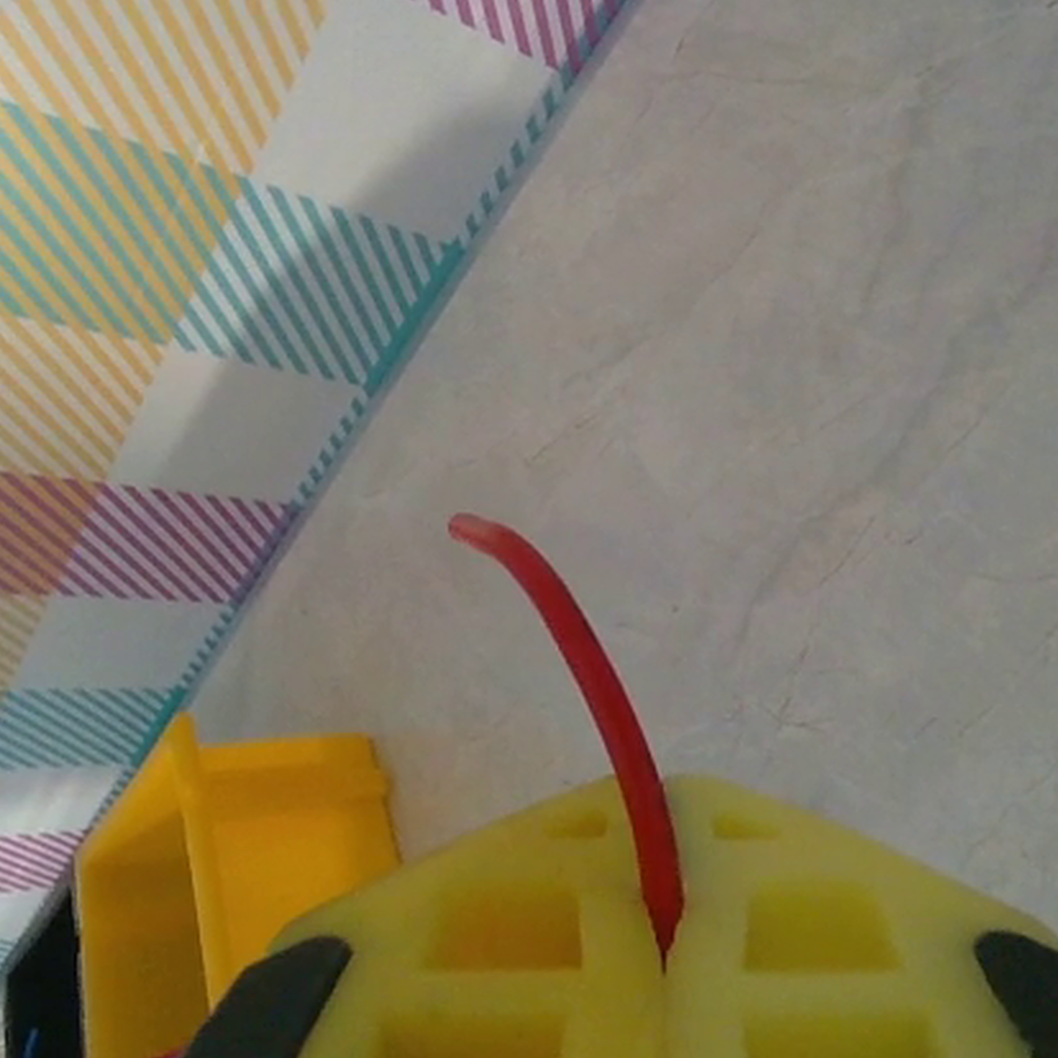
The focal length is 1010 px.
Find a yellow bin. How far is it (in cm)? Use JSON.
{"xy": [226, 841], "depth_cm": 33.7}
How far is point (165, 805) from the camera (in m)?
0.386
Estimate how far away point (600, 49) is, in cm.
36.9
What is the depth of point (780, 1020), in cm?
5.8
